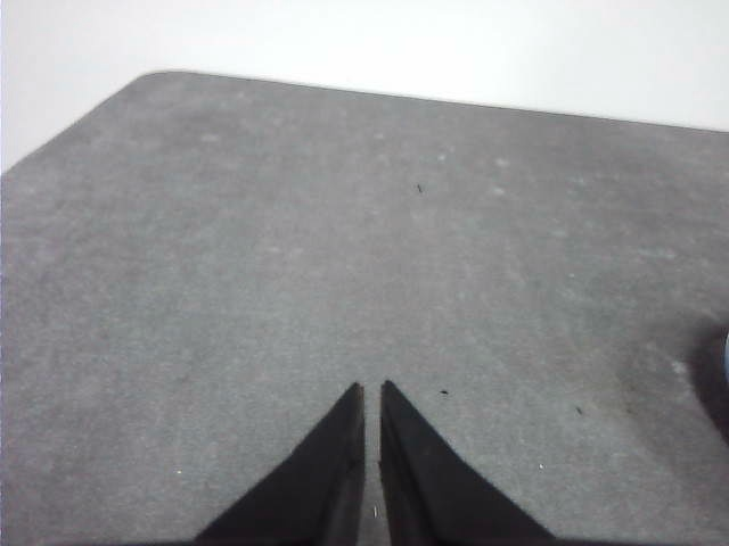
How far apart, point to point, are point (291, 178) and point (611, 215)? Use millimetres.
It comes to 295 mm.

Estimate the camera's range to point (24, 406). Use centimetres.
Close to 24.5 cm.

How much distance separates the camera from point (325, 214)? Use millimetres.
The camera is 422 mm from point (325, 214).

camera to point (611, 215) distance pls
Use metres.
That's 0.477 m.

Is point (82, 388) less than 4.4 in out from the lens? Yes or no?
No

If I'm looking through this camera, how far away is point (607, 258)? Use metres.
Its depth is about 0.414 m.

